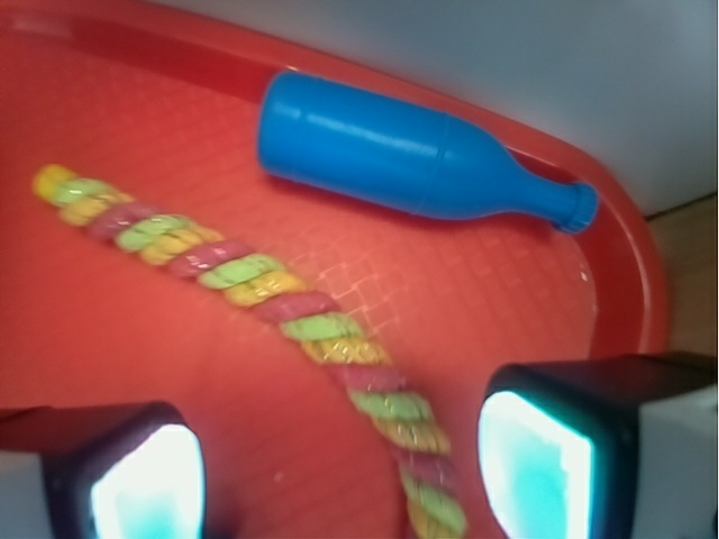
Operator: Pixel (397, 116) and pixel (158, 40): distance in millimetres?
Robot: 91 millimetres
Operator: Range to pixel (158, 40) in millimetres?
Robot: 125 millimetres
Operator: What distance is pixel (115, 96) from the camera at in millimetres?
Robot: 131 millimetres
